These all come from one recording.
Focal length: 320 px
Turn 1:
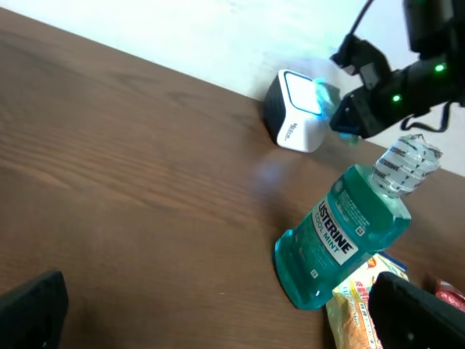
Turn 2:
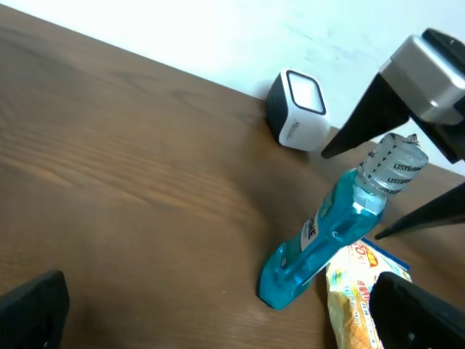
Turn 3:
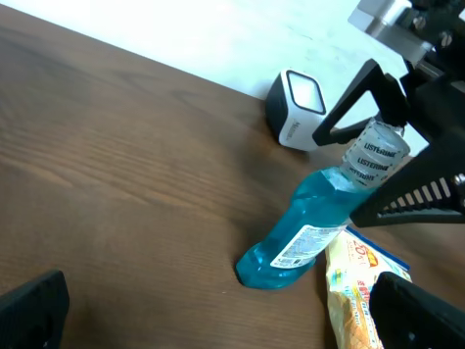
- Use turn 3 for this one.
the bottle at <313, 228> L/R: right
